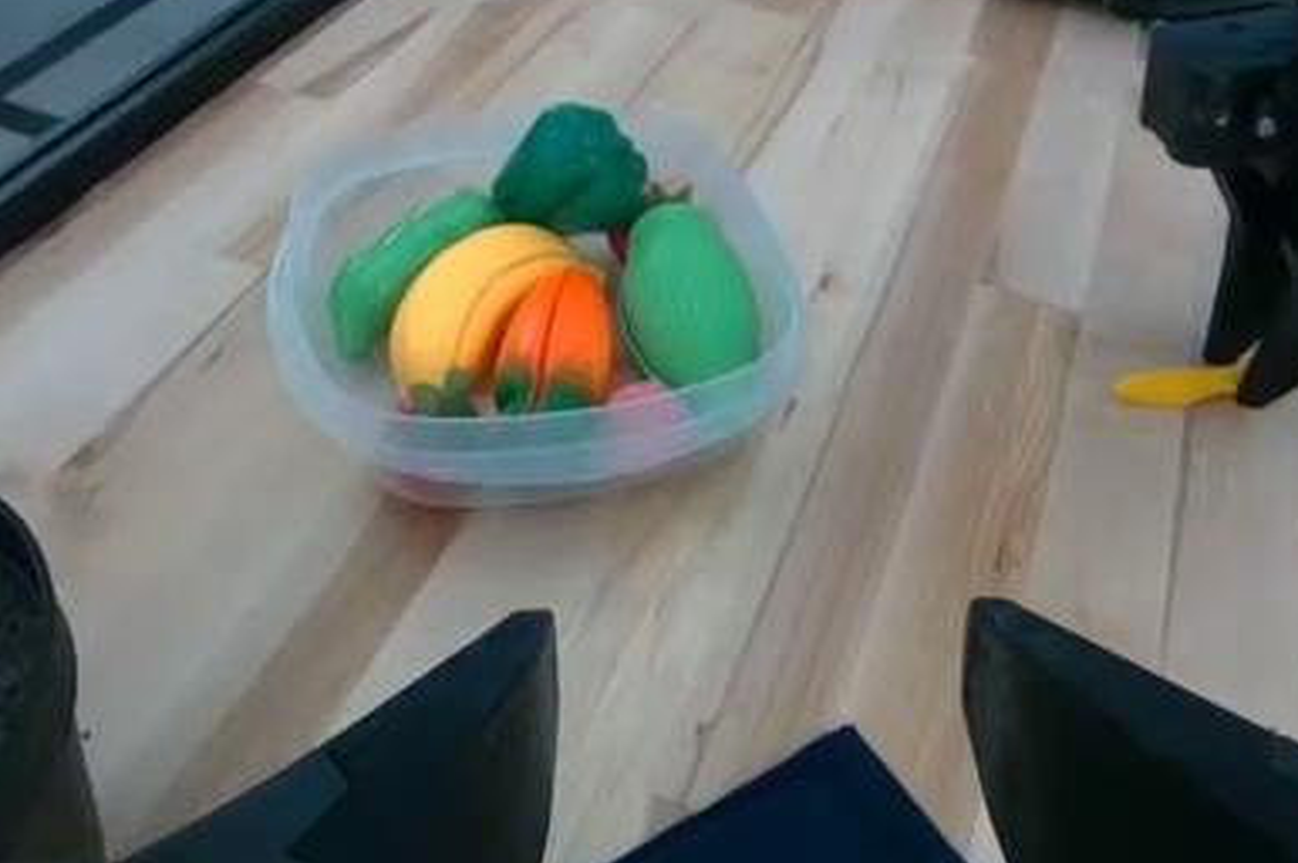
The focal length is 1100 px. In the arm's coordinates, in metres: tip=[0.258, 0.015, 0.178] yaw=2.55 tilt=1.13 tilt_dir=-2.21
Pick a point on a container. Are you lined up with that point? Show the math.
Container: pixel (527, 456)
Going straight down, the gripper lands: below the image
Error right in the image ≈ -0.034 m
Error up in the image ≈ 0.163 m
Image right, in the arm's axes = (cos(yaw), sin(yaw)) = (cos(2.55), sin(2.55)) = (-0.830, 0.558)
Image up, in the arm's axes = (-sin(yaw), cos(yaw)) = (-0.558, -0.830)
Move = error right × image right + error up × image up = -0.034 × (-0.830, 0.558) + 0.163 × (-0.558, -0.830) = (-0.063, -0.154) m
New position = tip + move = (0.258, 0.015) + (-0.063, -0.154) = (0.195, -0.139) m
Length of the move = √((-0.063)² + (-0.154)²) = 0.166 m
Lined up (within 0.02 m)? 0.166 ≥ 0.02, so no
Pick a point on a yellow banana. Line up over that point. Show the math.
Yellow banana: pixel (477, 281)
Going straight down, the gripper lands: below the image
Error right in the image ≈ -0.058 m
Error up in the image ≈ 0.244 m
Image right, in the arm's axes = (cos(yaw), sin(yaw)) = (cos(2.55), sin(2.55)) = (-0.830, 0.558)
Image up, in the arm's axes = (-sin(yaw), cos(yaw)) = (-0.558, -0.830)
Move = error right × image right + error up × image up = -0.058 × (-0.830, 0.558) + 0.244 × (-0.558, -0.830) = (-0.088, -0.235) m
New position = tip + move = (0.258, 0.015) + (-0.088, -0.235) = (0.170, -0.220) m
Length of the move = √((-0.088)² + (-0.235)²) = 0.251 m
Lined up before the move (within 0.02 m)? 0.251 ≥ 0.02, so no
